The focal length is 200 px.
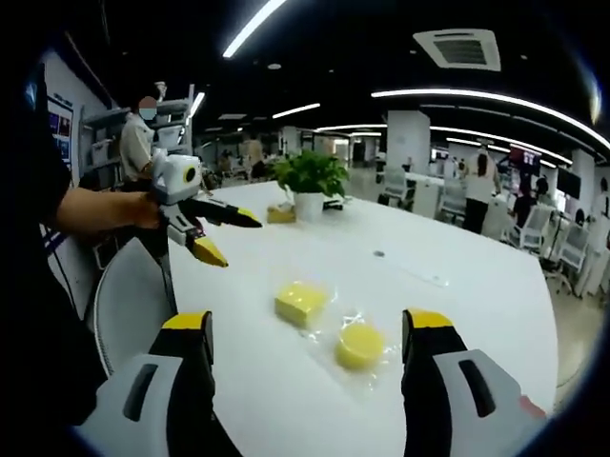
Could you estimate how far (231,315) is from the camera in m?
0.376

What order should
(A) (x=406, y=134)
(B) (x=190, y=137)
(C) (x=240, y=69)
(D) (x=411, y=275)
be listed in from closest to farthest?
(D) (x=411, y=275) → (B) (x=190, y=137) → (C) (x=240, y=69) → (A) (x=406, y=134)

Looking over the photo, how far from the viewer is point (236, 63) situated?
2.467 meters

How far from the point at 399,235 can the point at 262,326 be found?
64.4cm

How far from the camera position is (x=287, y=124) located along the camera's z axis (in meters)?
5.401

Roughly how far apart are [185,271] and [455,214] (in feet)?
10.650

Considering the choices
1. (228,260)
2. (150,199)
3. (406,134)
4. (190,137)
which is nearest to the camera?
(150,199)

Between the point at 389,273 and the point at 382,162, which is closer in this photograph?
the point at 389,273

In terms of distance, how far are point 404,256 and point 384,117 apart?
5.904m

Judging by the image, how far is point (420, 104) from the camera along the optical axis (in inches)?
157.23

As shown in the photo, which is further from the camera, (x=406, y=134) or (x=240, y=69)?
(x=406, y=134)

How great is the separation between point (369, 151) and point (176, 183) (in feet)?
19.730

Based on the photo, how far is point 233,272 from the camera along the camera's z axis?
528mm

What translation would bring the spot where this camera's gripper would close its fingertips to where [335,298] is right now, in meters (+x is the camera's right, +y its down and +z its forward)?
(0.053, 0.112, 0.311)

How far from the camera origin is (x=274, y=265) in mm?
574

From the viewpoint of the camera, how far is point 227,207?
311 millimetres

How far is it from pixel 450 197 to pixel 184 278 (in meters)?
3.227

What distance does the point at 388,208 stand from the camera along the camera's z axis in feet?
3.732

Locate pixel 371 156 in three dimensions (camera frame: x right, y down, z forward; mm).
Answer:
(1897, -2033, 5501)

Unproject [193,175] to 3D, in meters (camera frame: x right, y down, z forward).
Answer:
(-0.169, -0.075, 0.263)

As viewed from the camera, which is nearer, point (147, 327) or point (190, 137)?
point (147, 327)

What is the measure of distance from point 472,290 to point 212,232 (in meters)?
0.962

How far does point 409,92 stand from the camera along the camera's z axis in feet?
9.727

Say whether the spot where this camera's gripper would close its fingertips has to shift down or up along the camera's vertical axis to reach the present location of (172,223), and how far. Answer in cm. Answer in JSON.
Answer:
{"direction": "up", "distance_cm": 5.8}

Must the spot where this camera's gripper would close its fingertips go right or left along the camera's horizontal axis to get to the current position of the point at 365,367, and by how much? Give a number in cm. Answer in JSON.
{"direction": "right", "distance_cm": 8.5}

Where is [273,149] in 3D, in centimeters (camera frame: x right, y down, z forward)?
(-97.9, -221.9, 550.3)

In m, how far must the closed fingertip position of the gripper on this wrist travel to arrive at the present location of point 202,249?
0.162
